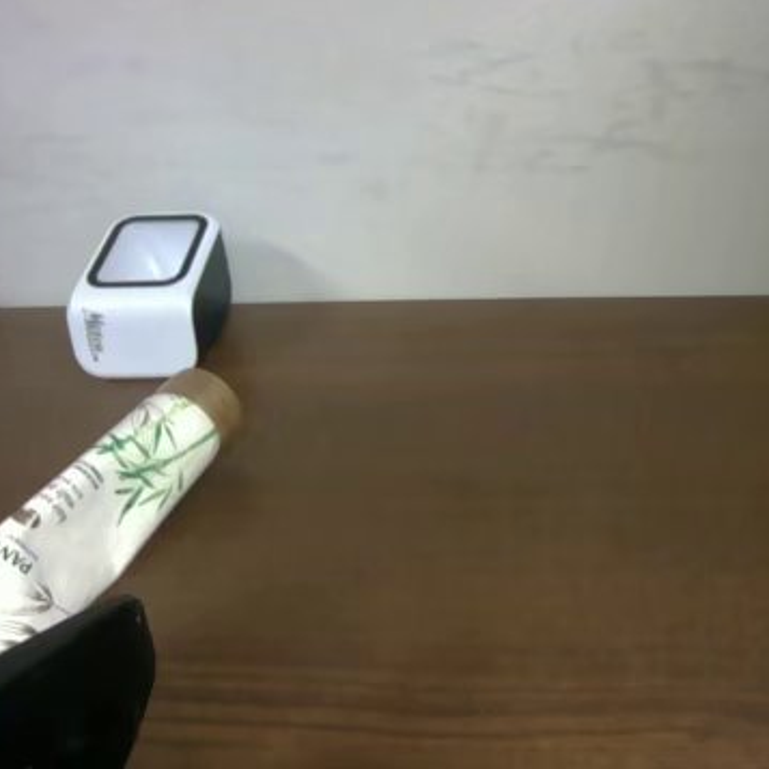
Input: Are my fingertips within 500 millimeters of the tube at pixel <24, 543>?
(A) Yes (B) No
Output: (A)
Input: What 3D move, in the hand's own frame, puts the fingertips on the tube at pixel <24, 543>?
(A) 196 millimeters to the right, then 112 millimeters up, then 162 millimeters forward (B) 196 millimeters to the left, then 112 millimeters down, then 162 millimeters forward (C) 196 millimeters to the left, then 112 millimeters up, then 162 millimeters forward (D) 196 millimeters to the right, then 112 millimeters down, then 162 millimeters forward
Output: (B)
